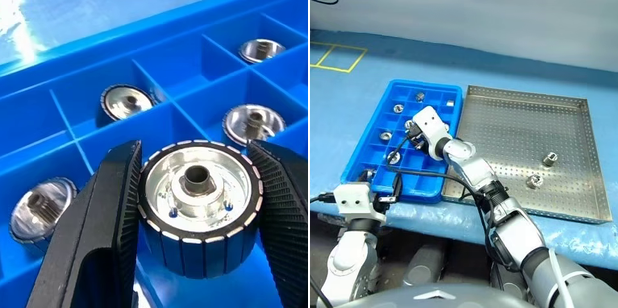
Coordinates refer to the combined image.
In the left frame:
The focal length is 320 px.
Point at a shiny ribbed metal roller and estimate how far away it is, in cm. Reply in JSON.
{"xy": [199, 205], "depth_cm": 7.8}
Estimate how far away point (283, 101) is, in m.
0.182
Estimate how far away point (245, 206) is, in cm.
7.9
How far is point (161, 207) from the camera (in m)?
0.082
